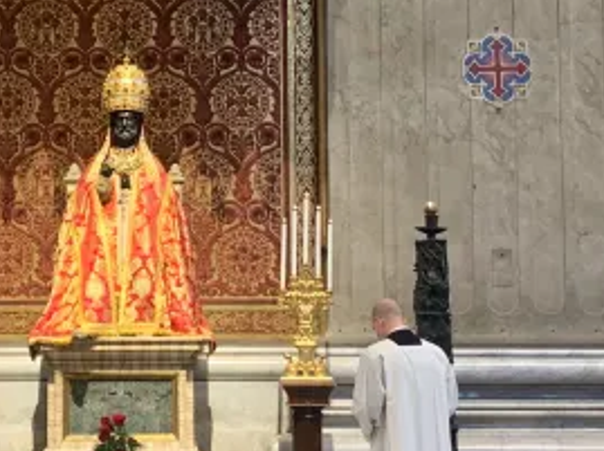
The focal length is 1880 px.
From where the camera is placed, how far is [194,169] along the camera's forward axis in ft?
40.3

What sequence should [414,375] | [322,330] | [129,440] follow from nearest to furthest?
[414,375], [129,440], [322,330]

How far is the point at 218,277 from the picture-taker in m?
12.2

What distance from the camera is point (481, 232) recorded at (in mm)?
11978

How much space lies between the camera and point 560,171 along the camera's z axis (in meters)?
12.1

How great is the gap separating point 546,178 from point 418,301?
5.22 feet

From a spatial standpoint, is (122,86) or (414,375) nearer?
(414,375)

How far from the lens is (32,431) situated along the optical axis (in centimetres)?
1170

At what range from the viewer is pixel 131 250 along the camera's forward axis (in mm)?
11117

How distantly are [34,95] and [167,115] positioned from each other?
881 millimetres

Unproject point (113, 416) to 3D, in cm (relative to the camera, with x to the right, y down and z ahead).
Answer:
(-104, 105, 1032)

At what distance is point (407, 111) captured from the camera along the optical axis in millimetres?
12049

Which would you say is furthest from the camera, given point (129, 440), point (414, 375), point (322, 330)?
point (322, 330)

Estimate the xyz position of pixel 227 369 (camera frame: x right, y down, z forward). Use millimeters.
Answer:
(-464, 898, 11789)

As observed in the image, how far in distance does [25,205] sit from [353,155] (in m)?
2.16

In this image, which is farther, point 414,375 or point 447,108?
point 447,108

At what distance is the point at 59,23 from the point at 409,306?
2.95 m

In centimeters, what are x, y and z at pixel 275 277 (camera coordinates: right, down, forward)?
(-17, 33, 1219)

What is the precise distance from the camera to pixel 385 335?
8.41 meters

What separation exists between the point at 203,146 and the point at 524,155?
207 cm

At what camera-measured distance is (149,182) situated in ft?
36.7

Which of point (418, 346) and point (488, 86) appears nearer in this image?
point (418, 346)

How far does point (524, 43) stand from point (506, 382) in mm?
2162
